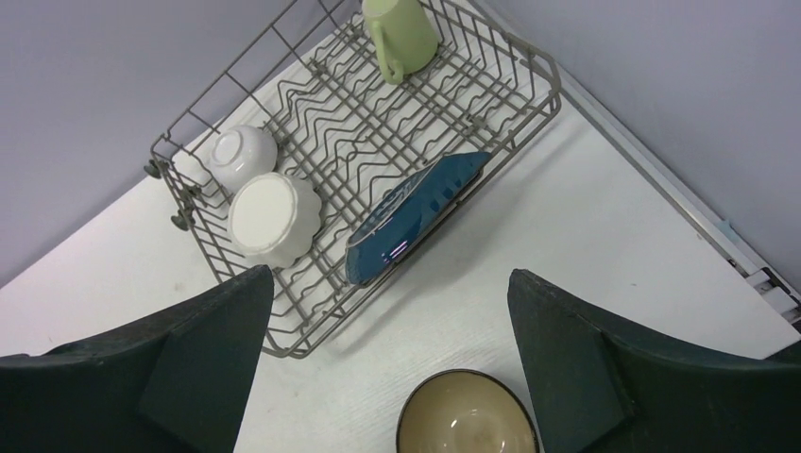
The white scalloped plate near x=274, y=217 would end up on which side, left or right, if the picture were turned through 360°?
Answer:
left
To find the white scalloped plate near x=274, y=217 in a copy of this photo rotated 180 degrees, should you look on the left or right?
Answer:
right
